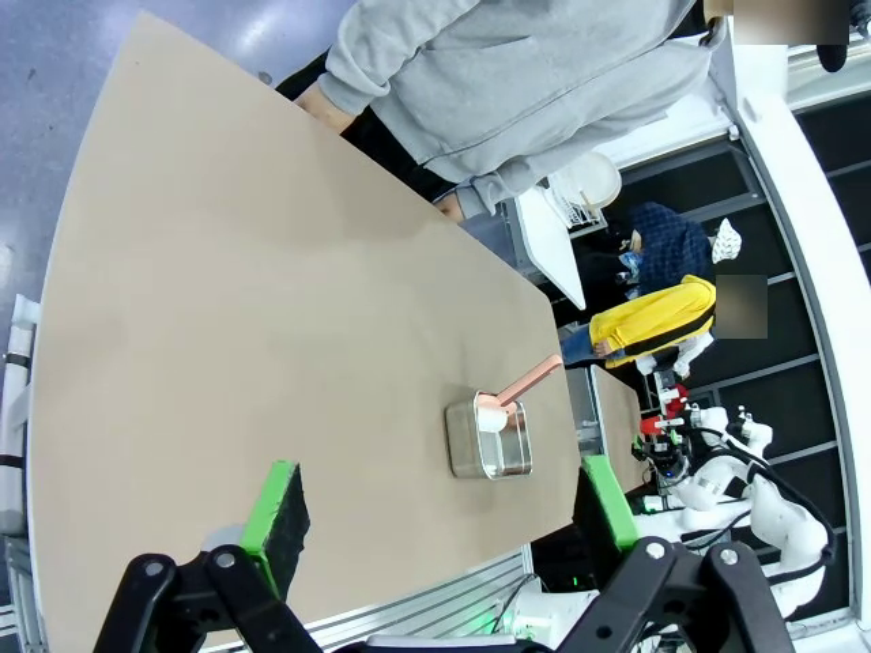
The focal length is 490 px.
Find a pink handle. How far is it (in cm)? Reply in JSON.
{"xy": [551, 361], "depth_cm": 69.2}
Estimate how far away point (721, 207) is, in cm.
423.6
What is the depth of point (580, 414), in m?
2.083
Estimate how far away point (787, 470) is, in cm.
350.4
